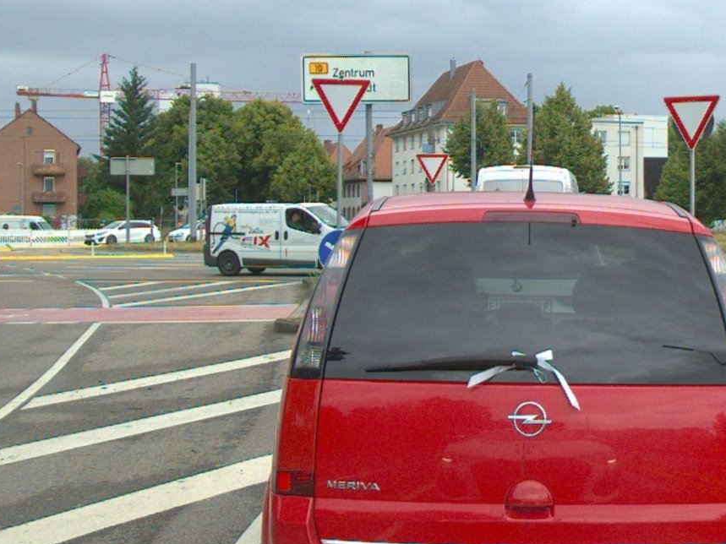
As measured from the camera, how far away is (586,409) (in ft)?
12.7

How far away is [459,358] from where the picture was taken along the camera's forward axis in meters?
4.05

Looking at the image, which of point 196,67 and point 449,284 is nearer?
point 449,284

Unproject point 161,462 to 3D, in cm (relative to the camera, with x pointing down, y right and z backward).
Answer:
(116, -127, -905)

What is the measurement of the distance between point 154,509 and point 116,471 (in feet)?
4.44

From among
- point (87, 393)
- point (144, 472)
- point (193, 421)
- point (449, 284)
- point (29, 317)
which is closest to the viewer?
point (449, 284)

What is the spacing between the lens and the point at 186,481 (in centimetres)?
831

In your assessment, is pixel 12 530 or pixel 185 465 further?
pixel 185 465

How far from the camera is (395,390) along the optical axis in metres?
3.97

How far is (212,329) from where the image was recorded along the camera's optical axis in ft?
66.6

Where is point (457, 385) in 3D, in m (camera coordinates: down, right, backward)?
(0.31, 0.27, -3.94)

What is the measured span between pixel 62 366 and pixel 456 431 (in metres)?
12.6

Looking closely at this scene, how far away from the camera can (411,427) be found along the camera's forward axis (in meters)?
3.96

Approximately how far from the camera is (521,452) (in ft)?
12.7

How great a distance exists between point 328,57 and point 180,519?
1660cm

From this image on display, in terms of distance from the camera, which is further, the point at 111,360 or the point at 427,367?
the point at 111,360

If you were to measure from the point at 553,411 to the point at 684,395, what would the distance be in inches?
15.2

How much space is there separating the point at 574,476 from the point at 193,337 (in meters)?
15.7

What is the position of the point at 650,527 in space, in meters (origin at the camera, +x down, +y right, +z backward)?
(0.70, 0.82, -3.85)

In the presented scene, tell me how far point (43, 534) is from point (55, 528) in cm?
12

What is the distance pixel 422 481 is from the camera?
3.93 m

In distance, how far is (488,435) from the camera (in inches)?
153

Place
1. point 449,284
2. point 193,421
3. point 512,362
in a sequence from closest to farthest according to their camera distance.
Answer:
point 512,362 → point 449,284 → point 193,421
